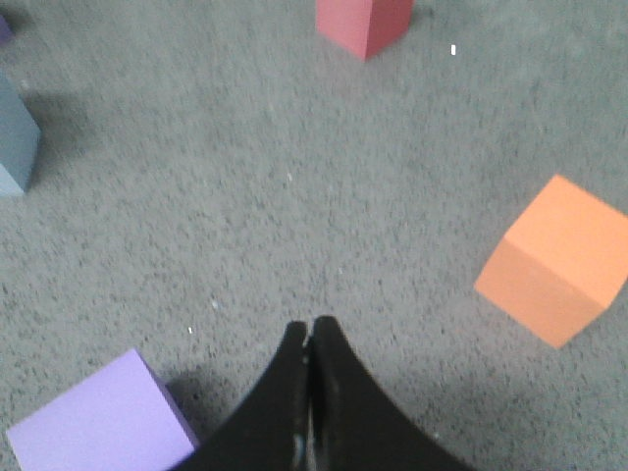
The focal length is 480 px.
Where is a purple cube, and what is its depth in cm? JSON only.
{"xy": [119, 421], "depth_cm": 21.1}
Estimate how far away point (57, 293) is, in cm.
30.8
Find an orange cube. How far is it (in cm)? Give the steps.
Location: (556, 270)
Opposite edges: (519, 321), (605, 204)
Size in the image = √((605 − 519)² + (321 − 204)²) = 145 px
Actual size ≈ 8.4 cm
Distance from the camera = focal length × actual size ÷ size in the image = 480 × 8.4 ÷ 145 = 27.8 cm
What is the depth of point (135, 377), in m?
0.22
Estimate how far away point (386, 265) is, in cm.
32.3
